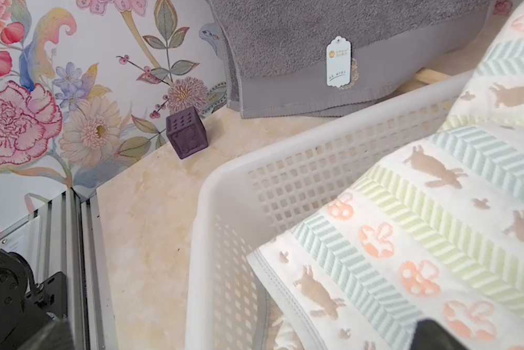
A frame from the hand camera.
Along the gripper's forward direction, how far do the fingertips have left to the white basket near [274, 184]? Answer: 253 mm
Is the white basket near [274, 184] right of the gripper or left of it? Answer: Right
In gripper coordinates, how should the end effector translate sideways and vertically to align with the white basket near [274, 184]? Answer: Right by 33 mm / down by 110 mm
